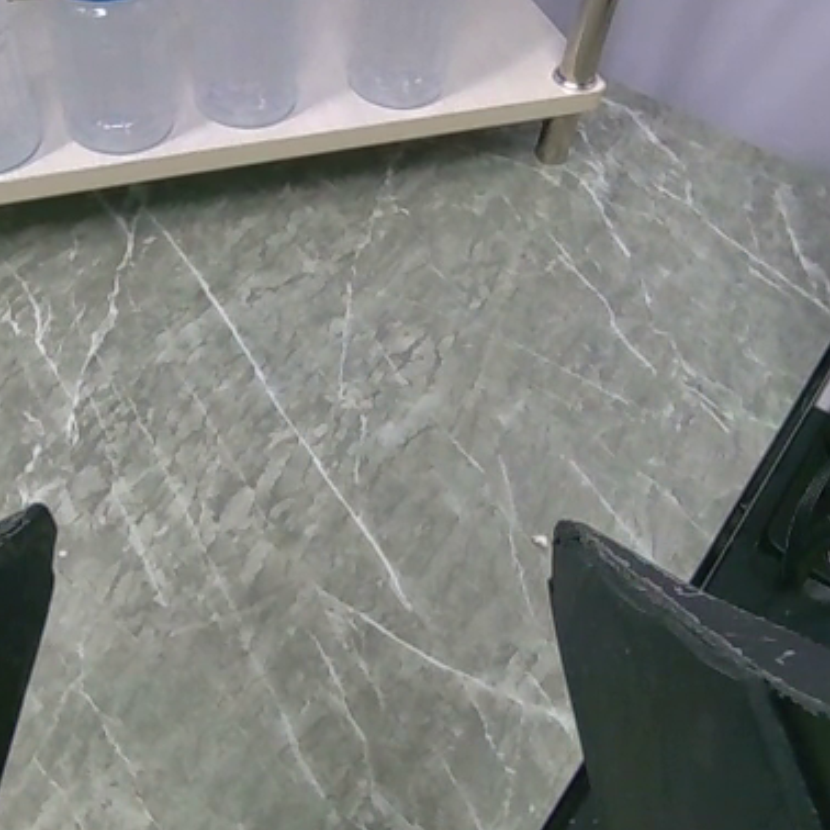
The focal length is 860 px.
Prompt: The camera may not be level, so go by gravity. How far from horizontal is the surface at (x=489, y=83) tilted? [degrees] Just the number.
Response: 0

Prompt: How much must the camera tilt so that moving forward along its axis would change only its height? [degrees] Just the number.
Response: 38

